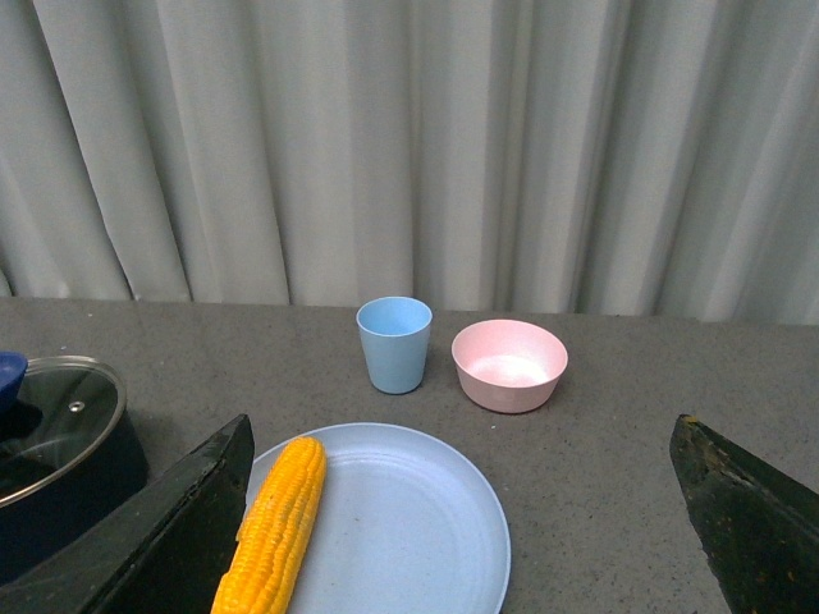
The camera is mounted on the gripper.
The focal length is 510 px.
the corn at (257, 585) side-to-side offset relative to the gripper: 100 mm left
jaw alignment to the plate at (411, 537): 8 mm left, 273 mm down
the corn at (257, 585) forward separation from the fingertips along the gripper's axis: 106 mm
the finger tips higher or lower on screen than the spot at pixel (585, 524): higher
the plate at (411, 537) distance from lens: 387 mm
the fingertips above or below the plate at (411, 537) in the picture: above
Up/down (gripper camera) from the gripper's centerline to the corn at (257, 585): down
